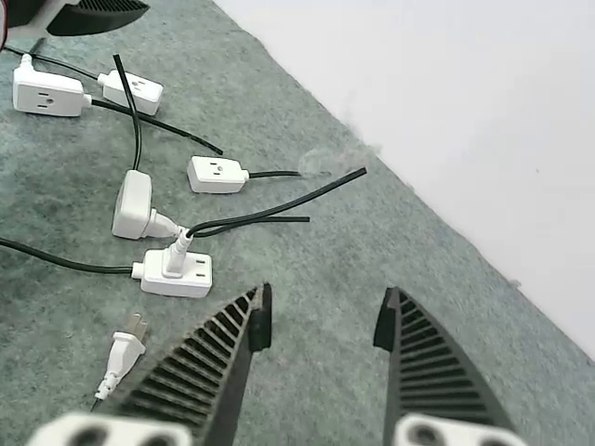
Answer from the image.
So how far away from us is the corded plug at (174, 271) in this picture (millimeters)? Roughly 304 millimeters.
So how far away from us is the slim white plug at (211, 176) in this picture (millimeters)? Roughly 381 millimeters.
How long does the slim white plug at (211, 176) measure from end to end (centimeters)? It's 5.8 centimeters long.
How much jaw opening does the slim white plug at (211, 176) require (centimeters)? I'd put it at 3.3 centimeters.
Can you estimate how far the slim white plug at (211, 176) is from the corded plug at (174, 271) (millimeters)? Estimated: 110 millimeters.
